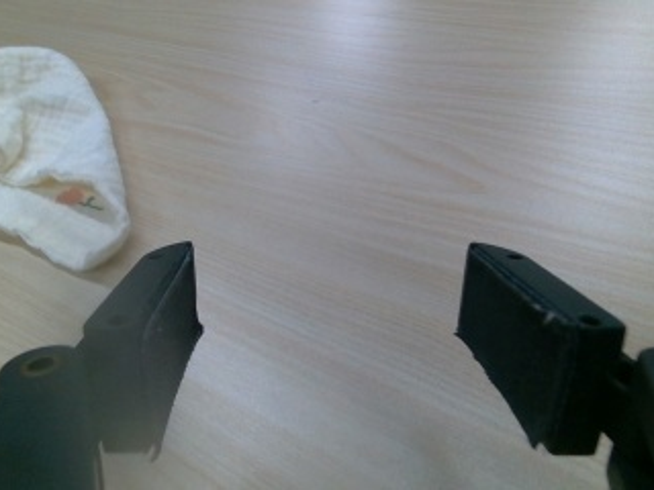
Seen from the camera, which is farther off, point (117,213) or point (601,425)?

Point (117,213)

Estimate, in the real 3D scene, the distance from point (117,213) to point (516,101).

0.215 m

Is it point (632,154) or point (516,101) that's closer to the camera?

Point (632,154)

